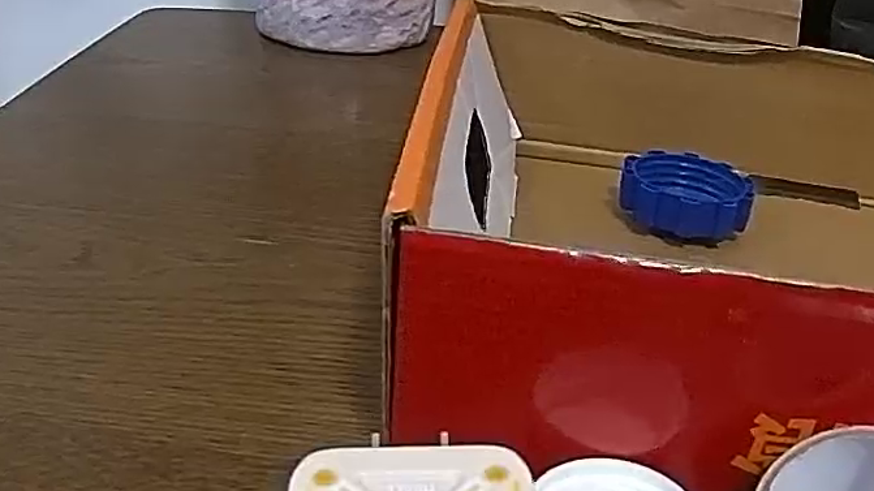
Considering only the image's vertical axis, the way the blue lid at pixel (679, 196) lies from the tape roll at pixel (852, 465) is up.
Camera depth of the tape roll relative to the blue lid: closer.
